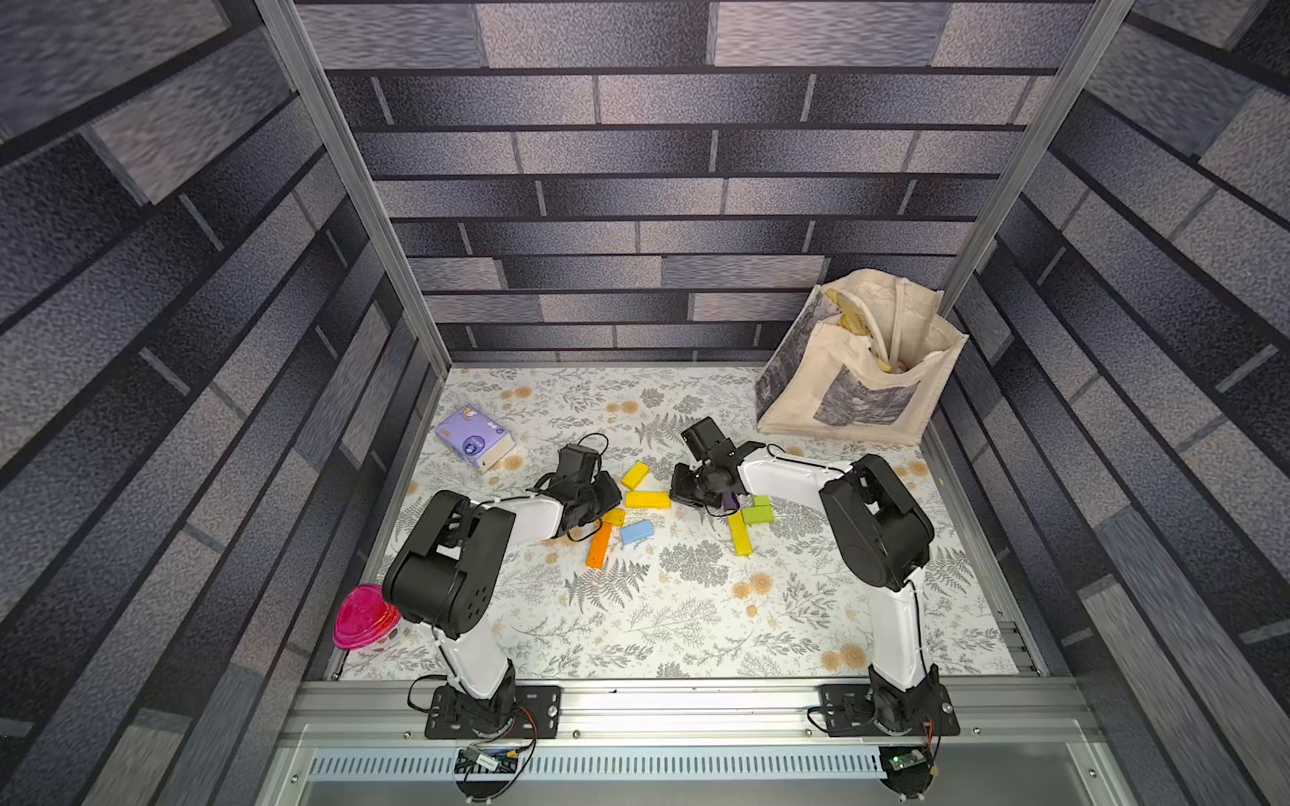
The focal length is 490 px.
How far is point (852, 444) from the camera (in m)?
1.088
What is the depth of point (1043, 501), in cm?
83.9
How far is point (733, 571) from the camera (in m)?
0.903
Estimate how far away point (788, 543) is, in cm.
93.8
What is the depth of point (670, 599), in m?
0.870
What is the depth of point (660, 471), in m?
1.039
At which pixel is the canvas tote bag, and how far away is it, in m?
(857, 354), 0.889 m
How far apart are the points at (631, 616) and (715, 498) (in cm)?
25.3
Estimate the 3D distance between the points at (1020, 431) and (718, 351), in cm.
65.1
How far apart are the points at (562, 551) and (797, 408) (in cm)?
56.7
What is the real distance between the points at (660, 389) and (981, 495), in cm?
72.2
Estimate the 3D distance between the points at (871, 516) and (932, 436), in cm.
74.7
